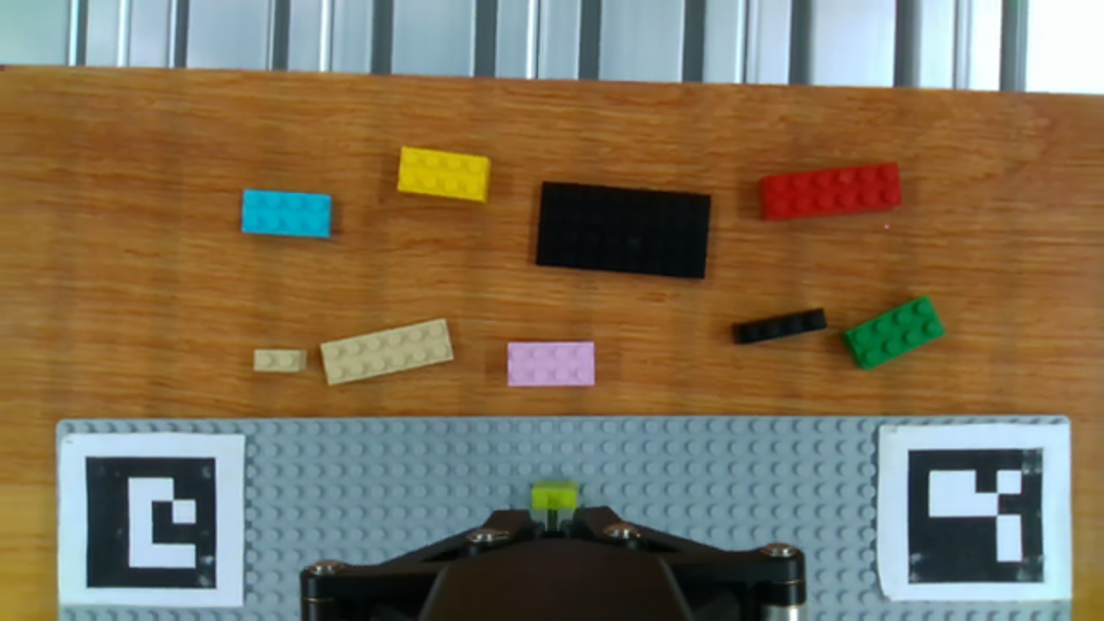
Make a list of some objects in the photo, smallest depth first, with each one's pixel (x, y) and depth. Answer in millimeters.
1. red toy brick: [828, 192]; 287 mm
2. thin black toy brick: [787, 325]; 287 mm
3. pink toy brick: [554, 363]; 289 mm
4. yellow toy brick: [423, 171]; 290 mm
5. black white marker card: [968, 513]; 293 mm
6. thin black toy brick: [640, 232]; 294 mm
7. beige toy brick: [264, 359]; 295 mm
8. beige toy brick: [425, 344]; 296 mm
9. blue toy brick: [266, 213]; 296 mm
10. gray studded baseplate: [351, 490]; 298 mm
11. black white marker card: [156, 520]; 299 mm

